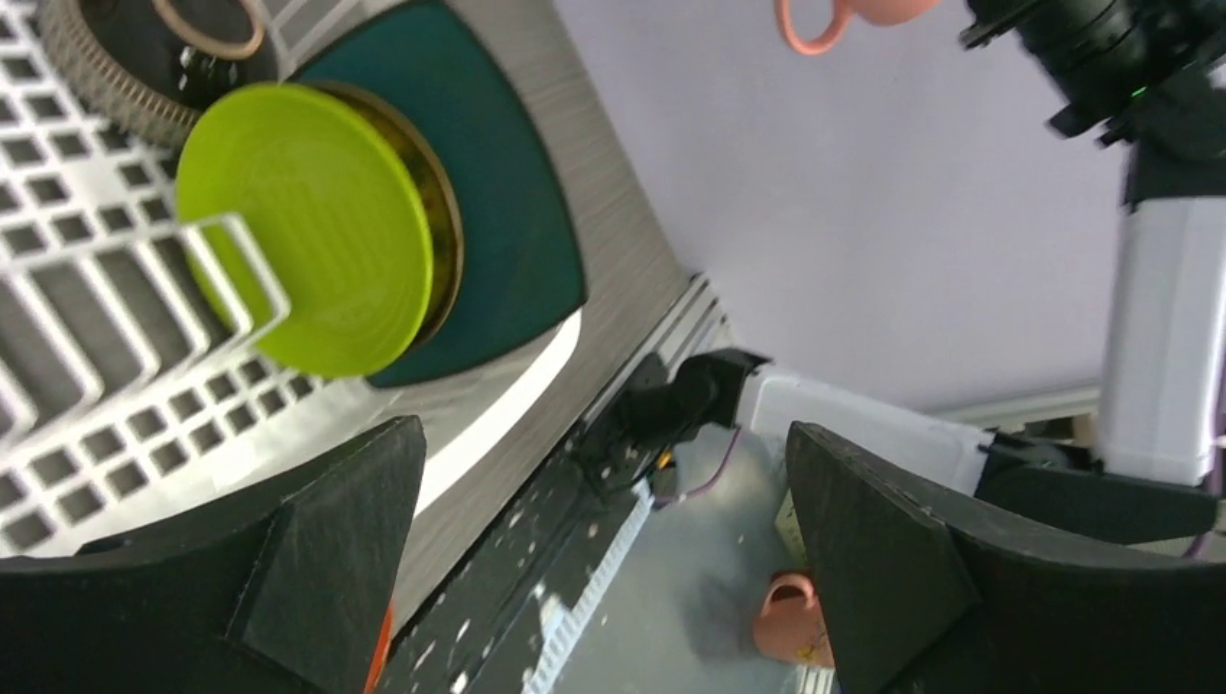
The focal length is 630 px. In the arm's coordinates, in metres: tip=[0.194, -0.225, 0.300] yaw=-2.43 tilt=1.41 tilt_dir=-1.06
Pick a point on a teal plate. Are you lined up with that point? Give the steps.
Teal plate: pixel (411, 57)
Spot straight below the gripper: (173, 535)
Offset right in the picture ≈ -0.004 m
Offset up in the picture ≈ 0.216 m
Picture right, in the arm's axes = (cos(yaw), sin(yaw)) = (cos(-2.43), sin(-2.43)) = (-0.757, -0.653)
Picture up, in the arm's axes = (-sin(yaw), cos(yaw)) = (0.653, -0.757)
Move = offset right · picture right + offset up · picture up = -0.004 · (-0.757, -0.653) + 0.216 · (0.653, -0.757) = (0.144, -0.161) m
Target = tip + move = (0.194, -0.225) + (0.144, -0.161) = (0.338, -0.386) m
Length of the move = √(0.144² + (-0.161)²) = 0.216 m
Lined up (within 0.02 m)? 0.216 ≥ 0.02, so no
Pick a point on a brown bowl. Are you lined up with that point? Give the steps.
Brown bowl: pixel (376, 112)
Spot straight below the gripper: (173, 535)
Offset right in the picture ≈ -0.007 m (measured in the arm's xy plane; from this camera angle, the point appears right of the landing spot)
Offset up in the picture ≈ 0.188 m
Picture right, in the arm's axes = (cos(yaw), sin(yaw)) = (cos(-2.43), sin(-2.43)) = (-0.757, -0.653)
Picture up, in the arm's axes = (-sin(yaw), cos(yaw)) = (0.653, -0.757)
Move = offset right · picture right + offset up · picture up = -0.007 · (-0.757, -0.653) + 0.188 · (0.653, -0.757) = (0.128, -0.138) m
Target = tip + move = (0.194, -0.225) + (0.128, -0.138) = (0.322, -0.363) m
Length of the move = √(0.128² + (-0.138)²) = 0.188 m
Lined up (within 0.02 m)? 0.188 ≥ 0.02, so no
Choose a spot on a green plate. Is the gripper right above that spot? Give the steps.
Green plate: pixel (286, 162)
Spot straight below the gripper: (173, 535)
Offset right in the picture ≈ -0.025 m (measured in the arm's xy plane; from this camera angle, the point appears right of the landing spot)
Offset up in the picture ≈ 0.168 m
Picture right, in the arm's axes = (cos(yaw), sin(yaw)) = (cos(-2.43), sin(-2.43)) = (-0.757, -0.653)
Picture up, in the arm's axes = (-sin(yaw), cos(yaw)) = (0.653, -0.757)
Move = offset right · picture right + offset up · picture up = -0.025 · (-0.757, -0.653) + 0.168 · (0.653, -0.757) = (0.129, -0.111) m
Target = tip + move = (0.194, -0.225) + (0.129, -0.111) = (0.323, -0.336) m
Length of the move = √(0.129² + (-0.111)²) = 0.170 m
Lined up (within 0.02 m)? 0.170 ≥ 0.02, so no
